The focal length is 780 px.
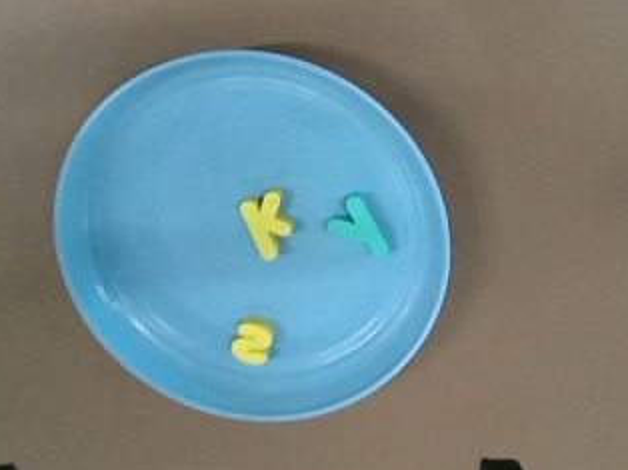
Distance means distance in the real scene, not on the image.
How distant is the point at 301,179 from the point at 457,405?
0.153 m

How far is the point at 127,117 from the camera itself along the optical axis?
14.61 inches

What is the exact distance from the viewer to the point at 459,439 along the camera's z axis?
1.436 ft

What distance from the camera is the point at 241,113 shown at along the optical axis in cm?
37.3

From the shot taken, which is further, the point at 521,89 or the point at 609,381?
the point at 609,381

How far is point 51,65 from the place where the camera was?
38.1cm

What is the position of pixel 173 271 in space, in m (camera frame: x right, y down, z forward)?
(-0.075, 0.019, 0.413)

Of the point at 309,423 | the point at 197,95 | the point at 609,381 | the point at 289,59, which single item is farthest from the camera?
the point at 309,423

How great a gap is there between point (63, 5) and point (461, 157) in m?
0.207

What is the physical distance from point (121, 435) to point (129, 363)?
0.076 m

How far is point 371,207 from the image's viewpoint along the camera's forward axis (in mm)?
385

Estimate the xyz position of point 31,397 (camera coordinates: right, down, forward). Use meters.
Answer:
(-0.169, 0.096, 0.466)

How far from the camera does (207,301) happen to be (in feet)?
1.369

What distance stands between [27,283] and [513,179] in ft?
0.884

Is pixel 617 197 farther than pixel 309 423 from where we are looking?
No

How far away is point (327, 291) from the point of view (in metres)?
0.406

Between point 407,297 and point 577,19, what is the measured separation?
15.5 centimetres

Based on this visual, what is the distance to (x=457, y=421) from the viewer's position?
43.3 cm

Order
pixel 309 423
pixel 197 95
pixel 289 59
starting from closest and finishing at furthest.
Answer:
pixel 289 59 → pixel 197 95 → pixel 309 423

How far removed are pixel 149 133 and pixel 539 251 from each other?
0.663ft

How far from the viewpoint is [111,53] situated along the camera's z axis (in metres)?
0.375

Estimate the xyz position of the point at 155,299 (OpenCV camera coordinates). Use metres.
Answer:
(-0.086, 0.034, 0.419)
